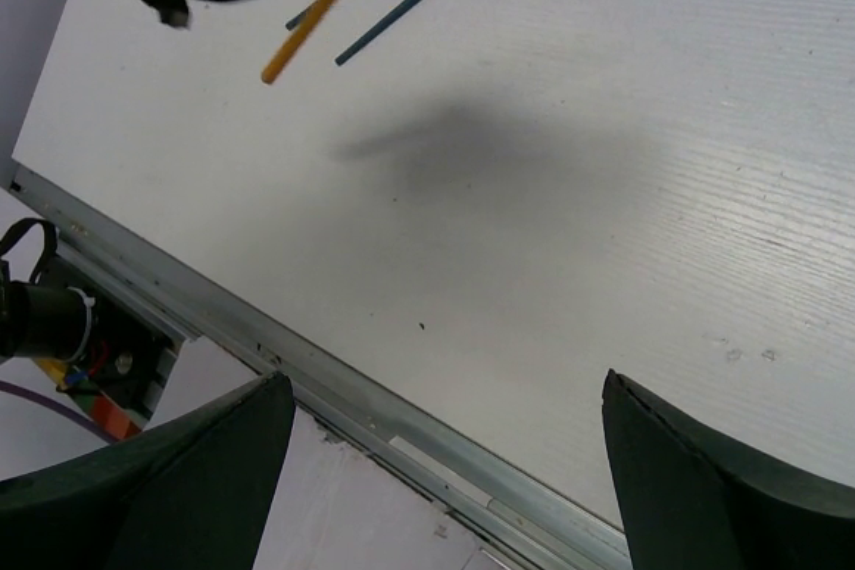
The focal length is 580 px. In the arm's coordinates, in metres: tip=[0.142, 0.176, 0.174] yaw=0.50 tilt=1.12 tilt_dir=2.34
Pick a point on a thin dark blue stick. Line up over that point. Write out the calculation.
Thin dark blue stick: pixel (398, 13)
Where the gripper would land: (612, 403)
Gap right in the image ≈ -0.137 m
Gap up in the image ≈ 0.263 m
Image right, in the arm's axes = (cos(yaw), sin(yaw)) = (cos(0.50), sin(0.50)) = (0.878, 0.479)
Image up, in the arm's axes = (-sin(yaw), cos(yaw)) = (-0.479, 0.878)
Move = gap right × image right + gap up × image up = -0.137 × (0.878, 0.479) + 0.263 × (-0.479, 0.878) = (-0.246, 0.165) m
Target = tip + move = (0.142, 0.176) + (-0.246, 0.165) = (-0.104, 0.341) m
Distance to move = √((-0.246)² + 0.165²) = 0.296 m
Lined up before the move (within 0.02 m)? 0.296 ≥ 0.02, so no
